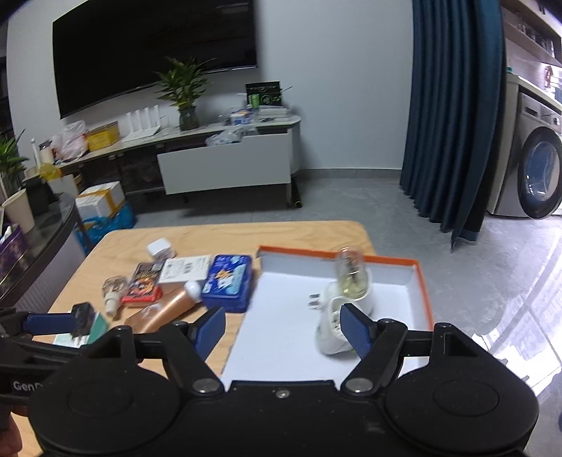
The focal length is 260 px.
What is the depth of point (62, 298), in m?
0.355
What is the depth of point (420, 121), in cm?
117.6
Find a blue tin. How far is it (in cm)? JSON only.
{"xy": [227, 284], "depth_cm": 34.0}
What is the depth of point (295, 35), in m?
1.101
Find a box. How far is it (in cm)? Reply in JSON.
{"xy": [106, 135], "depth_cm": 118.5}
